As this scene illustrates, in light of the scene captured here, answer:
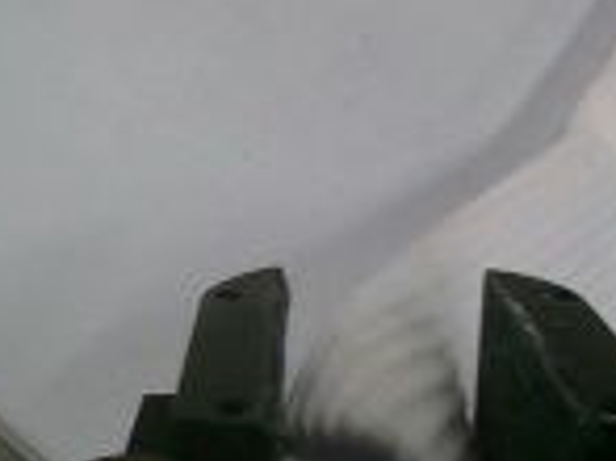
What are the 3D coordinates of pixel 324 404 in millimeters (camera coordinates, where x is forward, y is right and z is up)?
(102, 2, -20)

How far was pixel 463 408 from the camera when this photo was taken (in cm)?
10.6

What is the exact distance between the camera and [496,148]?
6.80 inches

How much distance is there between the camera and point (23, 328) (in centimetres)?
12.8

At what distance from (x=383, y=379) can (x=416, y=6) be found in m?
0.10

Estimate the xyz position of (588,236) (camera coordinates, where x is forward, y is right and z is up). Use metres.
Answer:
(0.154, 0.047, -0.001)

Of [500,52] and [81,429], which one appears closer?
[81,429]

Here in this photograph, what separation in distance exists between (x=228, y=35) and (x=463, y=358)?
79mm

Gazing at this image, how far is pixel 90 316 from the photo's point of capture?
0.13 m

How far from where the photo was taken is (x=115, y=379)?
12.9 centimetres

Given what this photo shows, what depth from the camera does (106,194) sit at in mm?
142

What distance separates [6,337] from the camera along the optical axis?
0.415 ft

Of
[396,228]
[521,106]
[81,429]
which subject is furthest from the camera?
[521,106]

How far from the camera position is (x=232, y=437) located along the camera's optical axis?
0.07 metres

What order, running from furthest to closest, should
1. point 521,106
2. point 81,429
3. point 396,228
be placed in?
1. point 521,106
2. point 396,228
3. point 81,429

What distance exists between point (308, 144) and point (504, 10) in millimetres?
59

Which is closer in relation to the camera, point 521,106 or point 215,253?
point 215,253

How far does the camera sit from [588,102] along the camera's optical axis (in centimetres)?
17.3

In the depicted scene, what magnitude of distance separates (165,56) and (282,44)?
22 millimetres

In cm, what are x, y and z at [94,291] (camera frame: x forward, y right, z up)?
(13.4, -3.2, -0.9)

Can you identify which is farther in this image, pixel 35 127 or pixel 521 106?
pixel 521 106
